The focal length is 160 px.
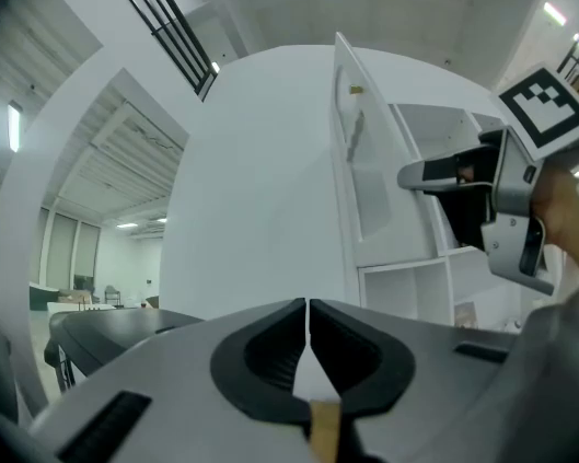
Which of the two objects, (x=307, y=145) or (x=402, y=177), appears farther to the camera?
(x=307, y=145)

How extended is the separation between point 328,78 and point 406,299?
61.14 inches

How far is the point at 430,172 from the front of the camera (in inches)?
4.60

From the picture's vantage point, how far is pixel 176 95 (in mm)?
990

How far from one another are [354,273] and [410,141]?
0.501m

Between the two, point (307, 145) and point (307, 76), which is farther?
point (307, 76)

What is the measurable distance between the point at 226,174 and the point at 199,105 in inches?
41.04

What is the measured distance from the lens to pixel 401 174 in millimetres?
159

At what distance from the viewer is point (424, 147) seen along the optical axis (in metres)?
0.661

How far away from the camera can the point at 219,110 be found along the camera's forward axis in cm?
119.7

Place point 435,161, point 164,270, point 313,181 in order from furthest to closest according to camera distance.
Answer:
point 164,270
point 313,181
point 435,161

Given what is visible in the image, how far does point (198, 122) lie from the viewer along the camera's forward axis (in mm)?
1248

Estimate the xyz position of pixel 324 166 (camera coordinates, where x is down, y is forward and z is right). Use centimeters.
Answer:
(-32.6, 77.8, 17.3)

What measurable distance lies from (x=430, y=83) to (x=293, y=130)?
1126 mm

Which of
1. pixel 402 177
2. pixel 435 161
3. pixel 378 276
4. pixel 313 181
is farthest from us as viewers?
pixel 313 181

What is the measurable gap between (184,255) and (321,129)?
110.0 cm

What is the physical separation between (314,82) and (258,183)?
3.142 feet

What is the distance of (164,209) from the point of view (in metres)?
2.978

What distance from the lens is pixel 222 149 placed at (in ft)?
3.382

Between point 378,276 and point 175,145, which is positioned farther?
point 175,145

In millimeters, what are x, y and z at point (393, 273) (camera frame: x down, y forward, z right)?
(185, 614, 434)

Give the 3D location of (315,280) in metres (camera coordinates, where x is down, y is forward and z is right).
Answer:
(0.211, 0.685, 0.109)

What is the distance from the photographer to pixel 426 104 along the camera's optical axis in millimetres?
471
